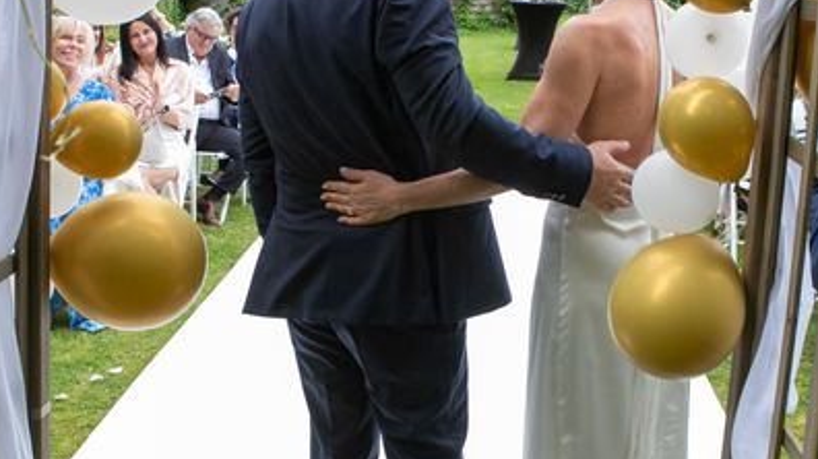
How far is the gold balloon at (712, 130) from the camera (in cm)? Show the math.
Edges: (708, 77), (708, 180)
Real size ≈ 18.5 cm
Apparent size = 180 − 77 = 103 px
Focal length ≈ 1110 px
Distance = focal length × real size ÷ apparent size = 1110 × 18.5 ÷ 103 = 199.4 cm
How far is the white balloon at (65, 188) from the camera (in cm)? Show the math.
Edges: (52, 158), (52, 218)
Real size ≈ 11.9 cm
Apparent size = 218 − 158 = 60 px
Distance = focal length × real size ÷ apparent size = 1110 × 11.9 ÷ 60 = 220.2 cm
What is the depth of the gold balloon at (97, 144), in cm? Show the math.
Edges: (52, 139), (143, 139)
Real size ≈ 17.0 cm
Apparent size = 143 − 52 = 91 px
Distance = focal length × real size ÷ apparent size = 1110 × 17.0 ÷ 91 = 207.4 cm
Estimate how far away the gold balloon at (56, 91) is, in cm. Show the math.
Edges: (52, 60), (52, 122)
Real size ≈ 11.6 cm
Apparent size = 122 − 60 = 62 px
Distance = focal length × real size ÷ apparent size = 1110 × 11.6 ÷ 62 = 207.7 cm
